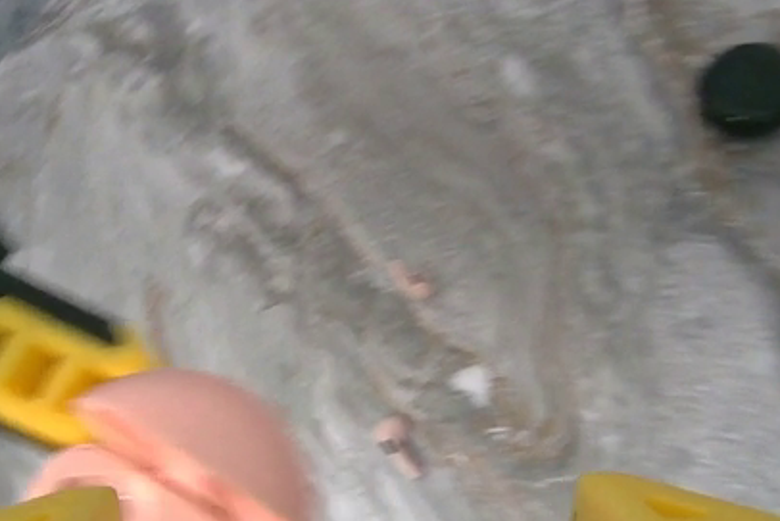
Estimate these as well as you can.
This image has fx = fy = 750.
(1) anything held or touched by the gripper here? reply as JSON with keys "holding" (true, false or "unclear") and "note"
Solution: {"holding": "unclear", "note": "a rounded object is by the jaw at bottom left, but contact can't be confirmed"}
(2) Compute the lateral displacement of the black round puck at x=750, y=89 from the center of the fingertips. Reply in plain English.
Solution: Looks like 194 mm right.
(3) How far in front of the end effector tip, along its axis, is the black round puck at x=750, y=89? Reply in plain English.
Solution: 279 mm more.
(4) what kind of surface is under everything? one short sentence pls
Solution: It's a grey, stone-like surface with marbled brown and white streaks.
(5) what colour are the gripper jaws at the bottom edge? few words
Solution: bright yellow
